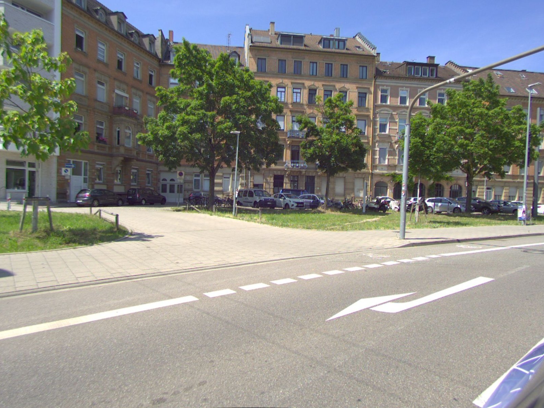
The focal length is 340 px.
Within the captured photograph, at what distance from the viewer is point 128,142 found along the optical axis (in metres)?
33.0

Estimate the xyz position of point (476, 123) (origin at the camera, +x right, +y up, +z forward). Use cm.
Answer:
(1657, 626, 2836)

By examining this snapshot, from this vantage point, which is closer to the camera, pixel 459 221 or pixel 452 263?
pixel 452 263

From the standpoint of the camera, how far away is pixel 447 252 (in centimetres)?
1050

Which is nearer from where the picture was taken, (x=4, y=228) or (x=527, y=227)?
(x=4, y=228)

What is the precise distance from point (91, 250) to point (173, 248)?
1942mm

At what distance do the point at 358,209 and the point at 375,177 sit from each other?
55.9 feet

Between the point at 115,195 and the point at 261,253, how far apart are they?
890 inches

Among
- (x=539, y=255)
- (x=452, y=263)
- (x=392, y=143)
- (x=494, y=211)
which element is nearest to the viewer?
(x=452, y=263)

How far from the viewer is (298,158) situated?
139 ft

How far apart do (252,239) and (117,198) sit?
69.7ft

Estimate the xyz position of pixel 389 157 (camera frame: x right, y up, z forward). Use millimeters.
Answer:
(14835, 5688, 43515)

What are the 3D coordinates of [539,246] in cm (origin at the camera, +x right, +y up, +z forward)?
(951, -146, 1262)

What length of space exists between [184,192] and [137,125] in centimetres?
890

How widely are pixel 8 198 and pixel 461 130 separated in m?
31.3

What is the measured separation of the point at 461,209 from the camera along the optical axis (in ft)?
101

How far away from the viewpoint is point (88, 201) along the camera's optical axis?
25098mm

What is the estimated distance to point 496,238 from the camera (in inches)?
609

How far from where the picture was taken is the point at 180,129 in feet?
65.9

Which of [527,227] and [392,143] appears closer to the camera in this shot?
[527,227]

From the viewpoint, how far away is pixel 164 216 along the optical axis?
18040mm

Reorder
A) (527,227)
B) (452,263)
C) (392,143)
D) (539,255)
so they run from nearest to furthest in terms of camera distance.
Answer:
1. (452,263)
2. (539,255)
3. (527,227)
4. (392,143)

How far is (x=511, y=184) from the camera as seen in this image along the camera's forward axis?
46.2 m
